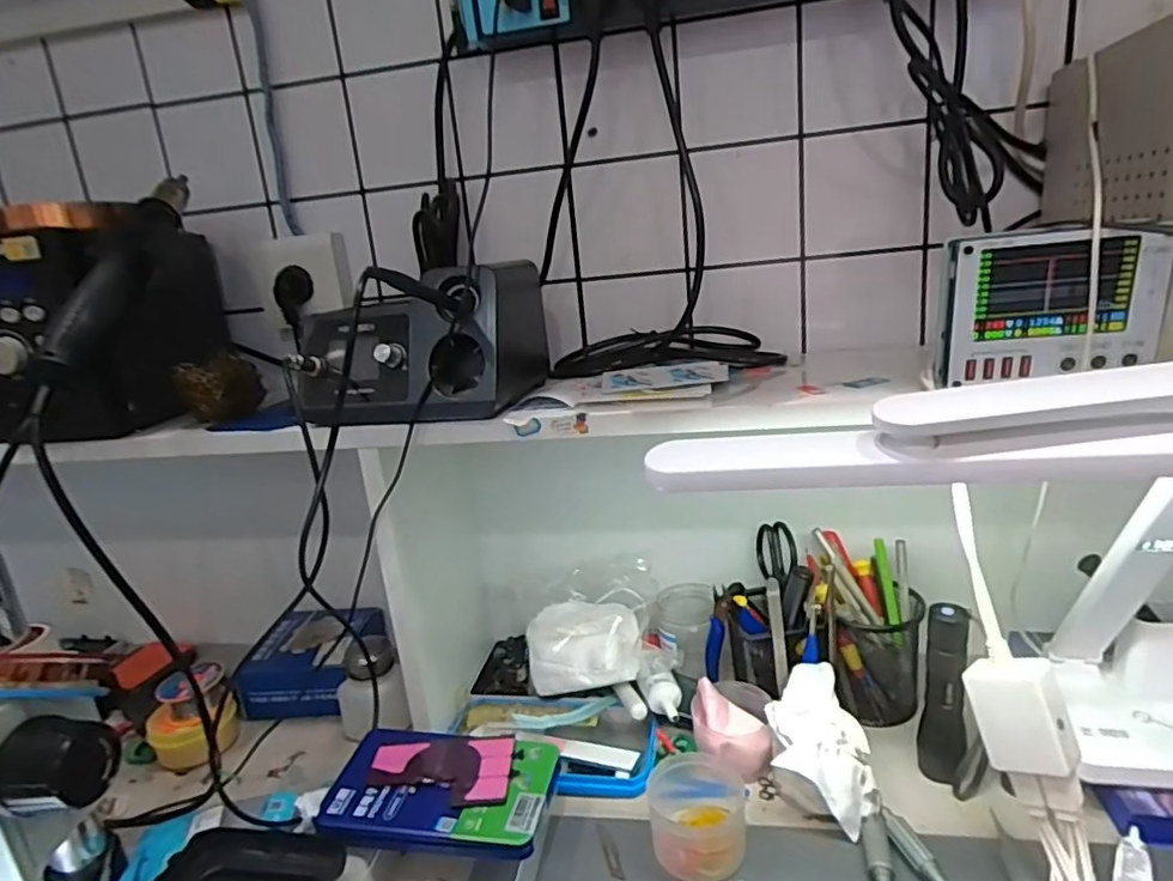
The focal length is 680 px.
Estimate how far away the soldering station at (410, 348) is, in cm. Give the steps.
Endpoints: (294, 374), (549, 348)
Physical span ≈ 19.8 cm
Span in pixels = √((549 - 294)² + (374 - 348)²) = 256 px
Distance = focal length · physical span / span in pixels = 680 · 19.8 / 256 = 52.6 cm
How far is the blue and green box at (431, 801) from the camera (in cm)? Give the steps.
Endpoints: (332, 783), (547, 803)
Physical span ≈ 15.9 cm
Span in pixels = √((547 - 332)² + (803 - 783)²) = 216 px
Distance = focal length · physical span / span in pixels = 680 · 15.9 / 216 = 50.1 cm
